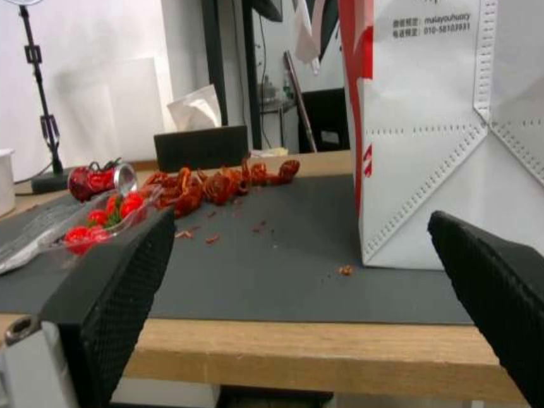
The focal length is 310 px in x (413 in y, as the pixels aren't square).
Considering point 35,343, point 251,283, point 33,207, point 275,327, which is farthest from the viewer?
point 33,207

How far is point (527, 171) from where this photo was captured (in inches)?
9.38

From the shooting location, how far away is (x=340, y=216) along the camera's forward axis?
412 millimetres

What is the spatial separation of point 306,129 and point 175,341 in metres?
2.639

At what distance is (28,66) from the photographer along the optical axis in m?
0.952

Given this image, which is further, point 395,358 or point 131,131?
point 131,131

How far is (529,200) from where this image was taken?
0.791 feet

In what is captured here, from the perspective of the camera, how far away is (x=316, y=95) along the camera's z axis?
2859 mm

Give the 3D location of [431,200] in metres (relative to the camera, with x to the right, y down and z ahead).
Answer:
(0.138, -0.002, 0.262)

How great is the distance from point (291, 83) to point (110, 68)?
6.574ft

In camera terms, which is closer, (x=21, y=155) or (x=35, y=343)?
(x=35, y=343)

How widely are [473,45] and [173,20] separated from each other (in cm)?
85.9

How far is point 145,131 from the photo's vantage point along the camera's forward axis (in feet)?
2.943

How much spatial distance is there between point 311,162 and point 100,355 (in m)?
0.678

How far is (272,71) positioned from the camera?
2762 millimetres

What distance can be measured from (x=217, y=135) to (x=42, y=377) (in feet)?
2.454

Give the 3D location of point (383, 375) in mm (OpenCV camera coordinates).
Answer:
(71, 82, 194)

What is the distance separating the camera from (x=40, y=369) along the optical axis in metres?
0.063

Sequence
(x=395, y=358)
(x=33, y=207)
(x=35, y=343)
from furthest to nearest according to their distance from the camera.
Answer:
(x=33, y=207)
(x=395, y=358)
(x=35, y=343)

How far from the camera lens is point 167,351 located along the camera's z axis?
0.755 feet

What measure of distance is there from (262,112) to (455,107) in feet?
5.657

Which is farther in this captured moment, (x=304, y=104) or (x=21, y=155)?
(x=304, y=104)

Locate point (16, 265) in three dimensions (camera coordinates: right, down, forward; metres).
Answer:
(-0.317, 0.057, 0.381)
